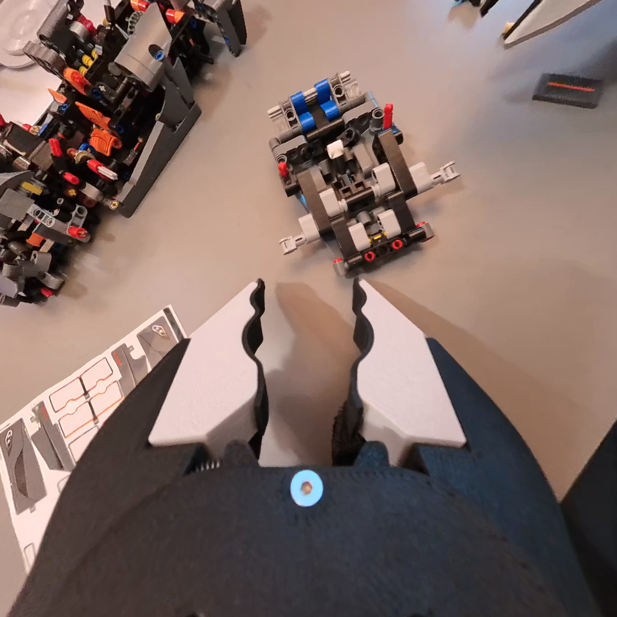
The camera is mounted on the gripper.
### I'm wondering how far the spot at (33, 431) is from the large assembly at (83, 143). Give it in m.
Estimated: 0.204 metres.

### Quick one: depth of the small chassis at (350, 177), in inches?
About 6.4 inches.

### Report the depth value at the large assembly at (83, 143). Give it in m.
Around 0.183 metres.

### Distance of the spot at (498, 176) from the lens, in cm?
Maybe 15.3 centimetres.

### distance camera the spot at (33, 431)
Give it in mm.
I'd estimate 179 millimetres.

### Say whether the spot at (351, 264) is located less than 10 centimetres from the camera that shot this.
nope

